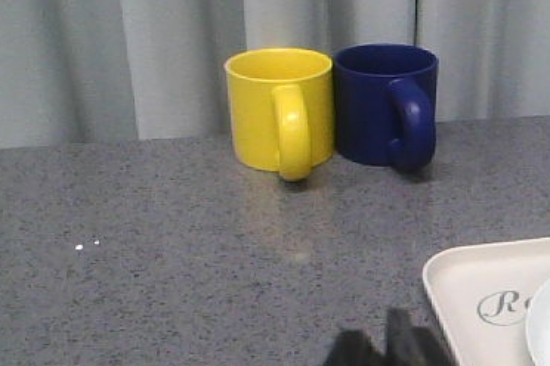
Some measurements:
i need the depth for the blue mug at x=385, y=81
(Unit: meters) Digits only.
0.571

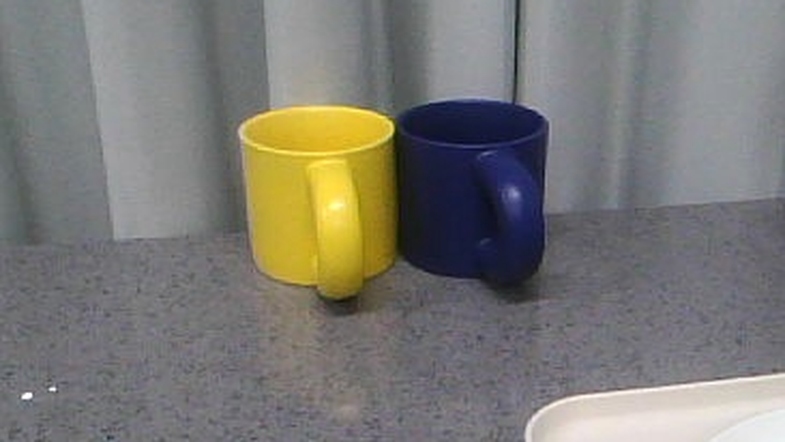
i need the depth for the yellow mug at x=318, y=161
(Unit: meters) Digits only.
0.562

